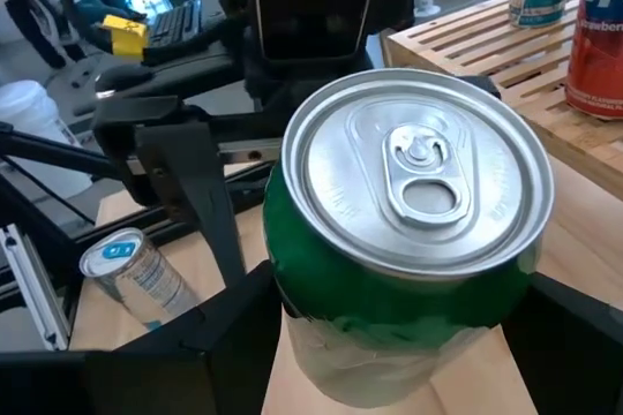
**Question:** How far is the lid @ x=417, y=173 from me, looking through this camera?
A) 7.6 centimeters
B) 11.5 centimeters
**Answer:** A)

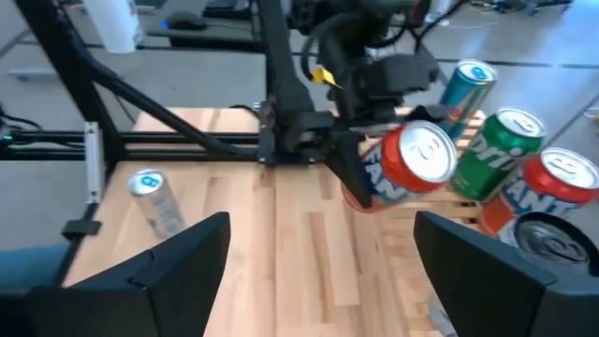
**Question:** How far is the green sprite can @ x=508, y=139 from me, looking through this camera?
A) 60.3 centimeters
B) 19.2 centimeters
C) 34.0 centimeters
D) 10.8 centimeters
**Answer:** C)

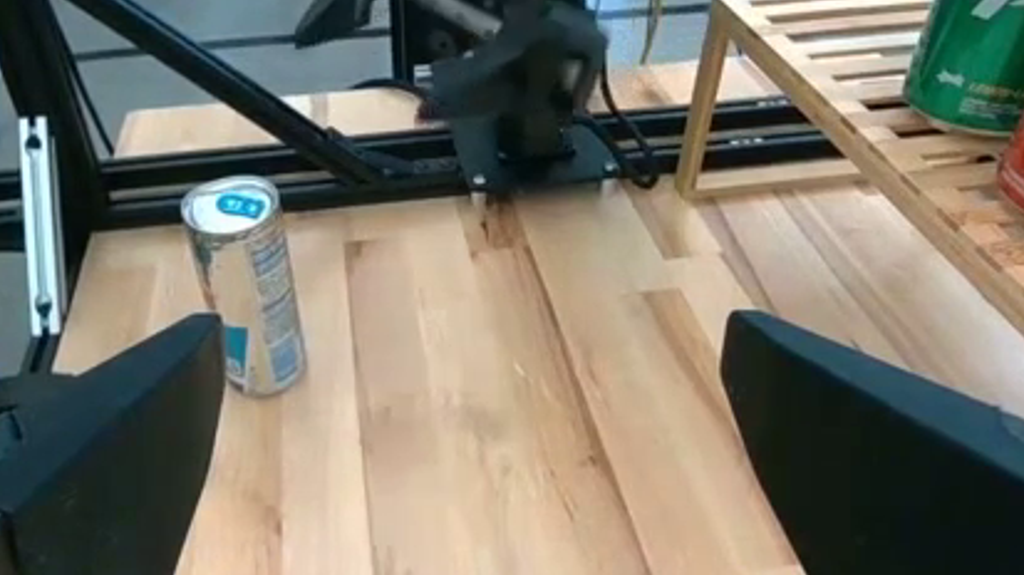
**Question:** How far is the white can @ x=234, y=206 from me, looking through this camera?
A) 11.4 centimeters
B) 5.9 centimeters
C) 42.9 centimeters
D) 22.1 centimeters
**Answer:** C)

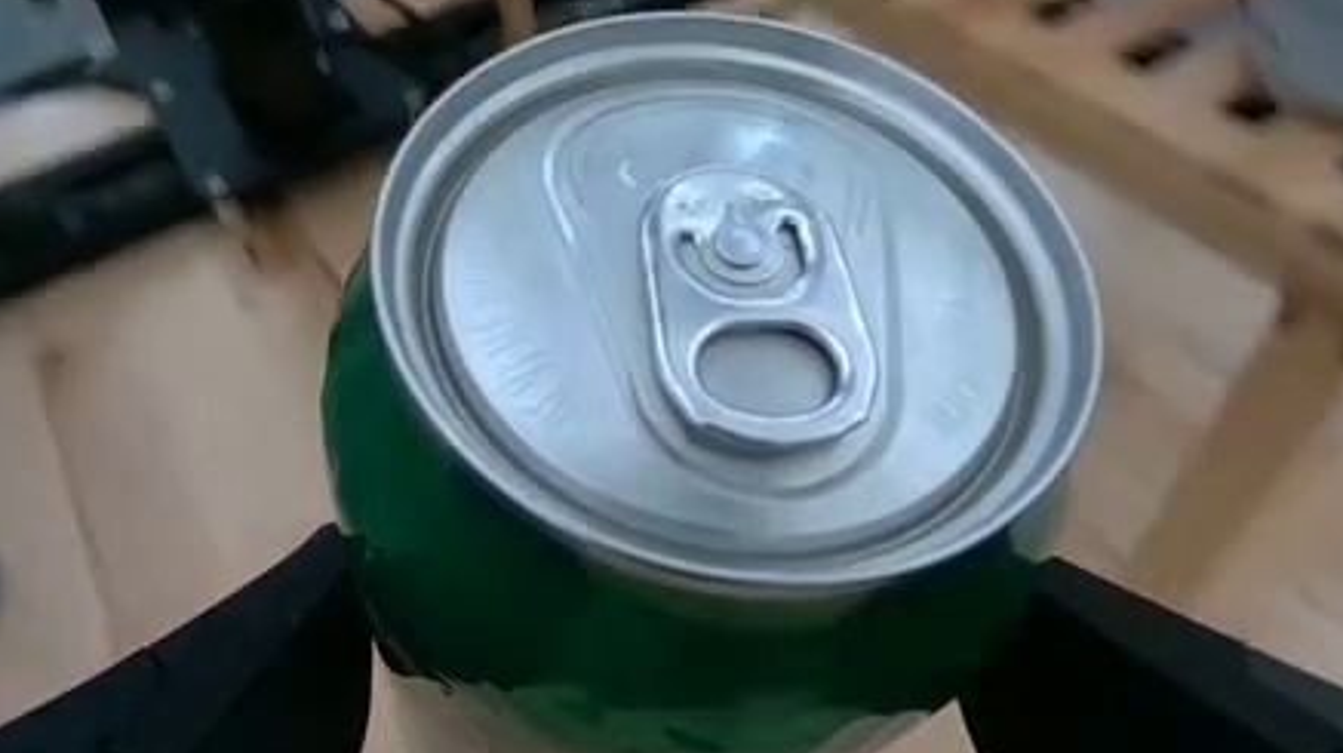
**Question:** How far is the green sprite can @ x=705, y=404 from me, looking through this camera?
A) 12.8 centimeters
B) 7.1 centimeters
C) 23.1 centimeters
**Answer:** B)

